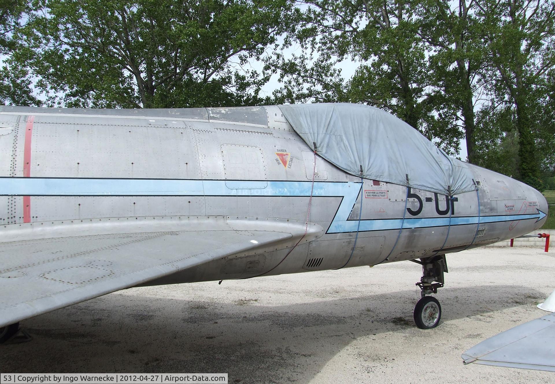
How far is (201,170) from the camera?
5.05 metres

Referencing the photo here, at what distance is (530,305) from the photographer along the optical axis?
8883 mm

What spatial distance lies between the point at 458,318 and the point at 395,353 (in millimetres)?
2666

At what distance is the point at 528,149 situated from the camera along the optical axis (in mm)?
24797

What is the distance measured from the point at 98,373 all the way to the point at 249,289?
570 centimetres

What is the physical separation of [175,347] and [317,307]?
3501 mm

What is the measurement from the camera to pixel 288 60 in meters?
23.9

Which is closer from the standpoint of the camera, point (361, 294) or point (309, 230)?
point (309, 230)

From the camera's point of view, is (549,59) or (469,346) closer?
(469,346)

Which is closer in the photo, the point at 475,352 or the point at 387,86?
the point at 475,352

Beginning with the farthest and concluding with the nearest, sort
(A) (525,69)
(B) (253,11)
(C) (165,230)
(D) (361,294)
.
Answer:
1. (A) (525,69)
2. (B) (253,11)
3. (D) (361,294)
4. (C) (165,230)

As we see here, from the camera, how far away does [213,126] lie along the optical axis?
560 cm

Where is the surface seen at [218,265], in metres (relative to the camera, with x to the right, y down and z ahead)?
(-0.75, 0.94, 5.09)

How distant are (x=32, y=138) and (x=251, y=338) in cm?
444

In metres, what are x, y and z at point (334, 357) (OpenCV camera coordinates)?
(0.83, 2.41, 5.85)

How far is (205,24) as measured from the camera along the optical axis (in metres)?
20.9

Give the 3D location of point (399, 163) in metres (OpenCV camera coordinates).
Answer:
(1.97, -0.46, 6.46)

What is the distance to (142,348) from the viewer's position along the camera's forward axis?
244 inches

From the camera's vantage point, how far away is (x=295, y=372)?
17.3 feet

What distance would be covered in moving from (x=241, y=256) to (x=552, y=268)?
41.1 feet

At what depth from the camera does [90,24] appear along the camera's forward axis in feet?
65.6

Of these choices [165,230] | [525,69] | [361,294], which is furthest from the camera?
[525,69]

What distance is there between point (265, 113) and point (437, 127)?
19.2 meters
